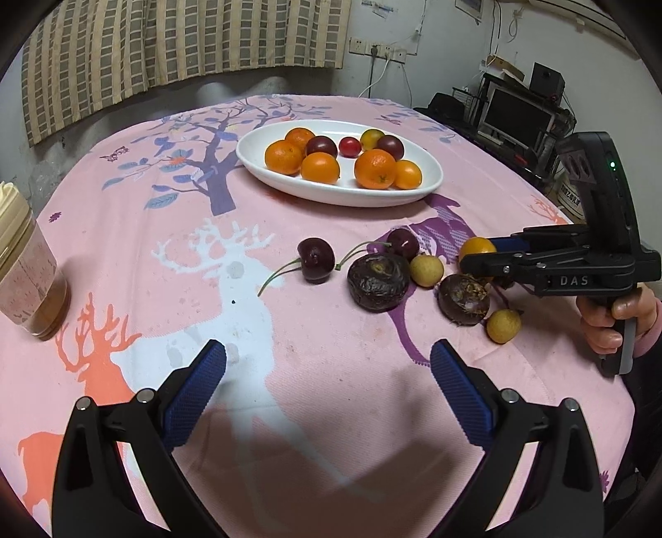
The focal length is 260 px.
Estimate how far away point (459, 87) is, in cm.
111.9
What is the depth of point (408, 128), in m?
0.489
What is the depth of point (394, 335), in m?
0.156
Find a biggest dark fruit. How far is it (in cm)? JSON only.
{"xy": [377, 279], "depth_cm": 16.0}
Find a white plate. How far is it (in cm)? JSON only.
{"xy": [346, 193], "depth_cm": 20.1}
